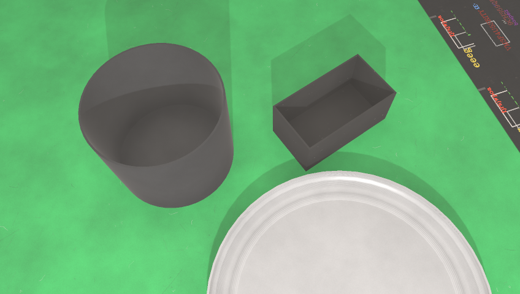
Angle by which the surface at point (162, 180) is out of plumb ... 1°
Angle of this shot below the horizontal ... 64°
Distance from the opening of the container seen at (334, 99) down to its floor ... 5 centimeters
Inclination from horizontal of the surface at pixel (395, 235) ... 0°
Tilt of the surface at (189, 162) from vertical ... 1°
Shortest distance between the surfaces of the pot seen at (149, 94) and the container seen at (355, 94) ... 4 centimeters
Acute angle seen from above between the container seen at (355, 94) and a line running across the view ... 35°
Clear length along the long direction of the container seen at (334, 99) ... 10 centimeters
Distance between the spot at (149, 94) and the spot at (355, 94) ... 22 centimeters
